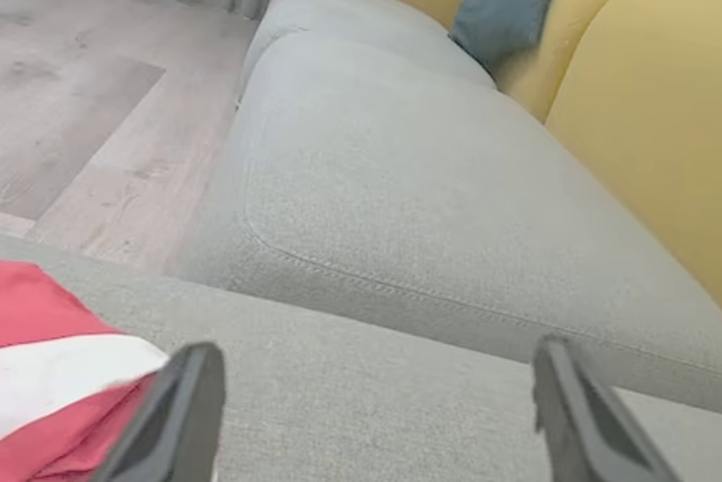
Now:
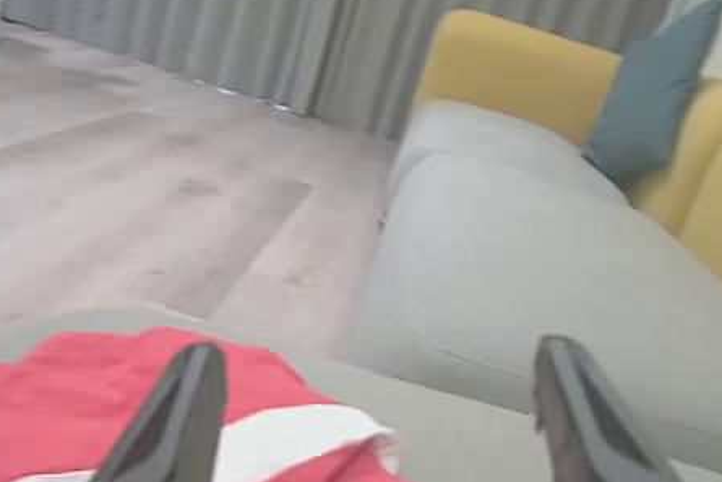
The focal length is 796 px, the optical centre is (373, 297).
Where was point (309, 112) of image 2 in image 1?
out of view
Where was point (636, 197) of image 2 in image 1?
[503, 80]
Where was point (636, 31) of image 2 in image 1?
out of view
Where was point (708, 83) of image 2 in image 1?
out of view
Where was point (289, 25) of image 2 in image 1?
out of view
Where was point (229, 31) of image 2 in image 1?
out of view
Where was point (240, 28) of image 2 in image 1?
out of view
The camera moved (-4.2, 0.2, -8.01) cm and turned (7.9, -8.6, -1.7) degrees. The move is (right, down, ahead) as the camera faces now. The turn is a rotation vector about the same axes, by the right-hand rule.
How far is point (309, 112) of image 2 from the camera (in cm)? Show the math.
Same point in image 1: out of view, so can't triangulate
Depth ≈ 383.9 cm
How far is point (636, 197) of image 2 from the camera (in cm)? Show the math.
Same point in image 1: (503, 80)
Lens distortion: small
Without the rotation = (503, 80) rotated by (-7.9, 8.6, 1.7) degrees = (629, 194)
Parallax in x = 629 − 636 = -7 px, too small to triangulate
Depth ≈ 202.7 cm
